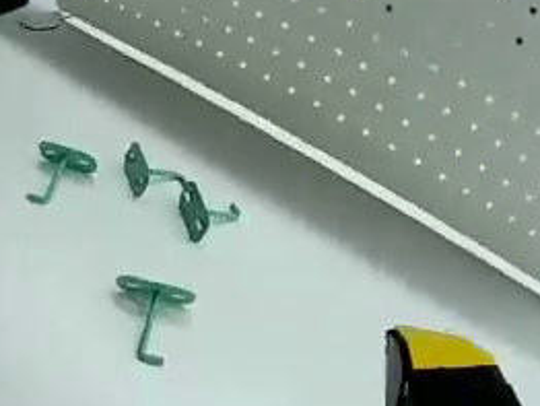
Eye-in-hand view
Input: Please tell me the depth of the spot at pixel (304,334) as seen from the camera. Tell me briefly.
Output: Estimated at 25.9 centimeters.
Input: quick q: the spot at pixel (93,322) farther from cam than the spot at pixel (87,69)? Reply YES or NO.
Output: NO
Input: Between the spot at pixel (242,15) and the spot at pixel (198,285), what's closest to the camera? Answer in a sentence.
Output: The spot at pixel (198,285) is in front.
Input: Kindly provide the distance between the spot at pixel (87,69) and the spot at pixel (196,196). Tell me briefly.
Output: Looks like 21.0 centimeters.
